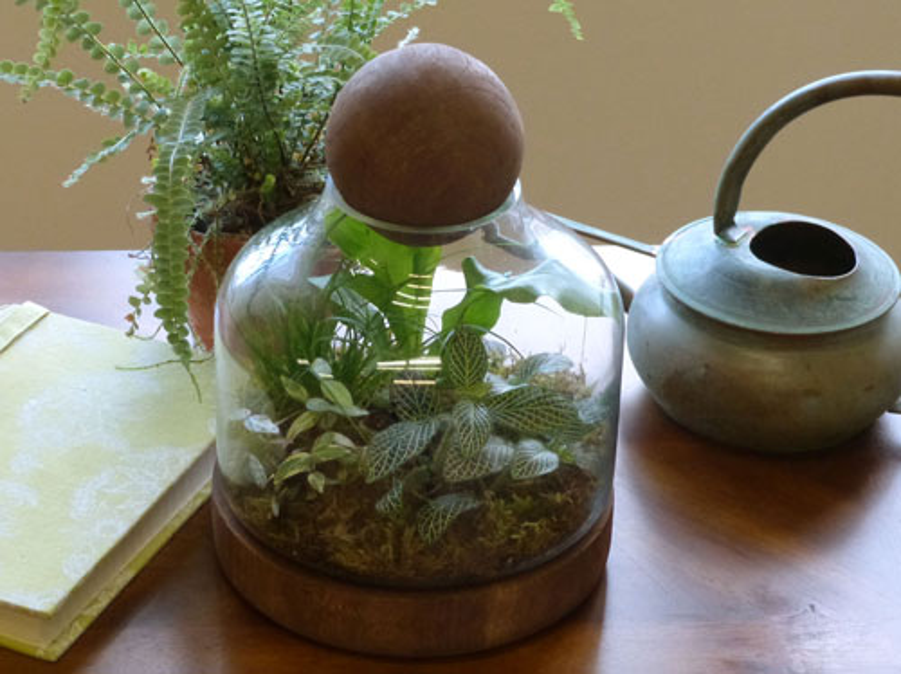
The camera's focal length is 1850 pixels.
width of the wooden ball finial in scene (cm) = 10
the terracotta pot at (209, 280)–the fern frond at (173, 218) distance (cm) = 18
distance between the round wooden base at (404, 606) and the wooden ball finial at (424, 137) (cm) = 25
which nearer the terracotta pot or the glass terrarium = glass terrarium
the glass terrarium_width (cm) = 22
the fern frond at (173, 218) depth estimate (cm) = 103
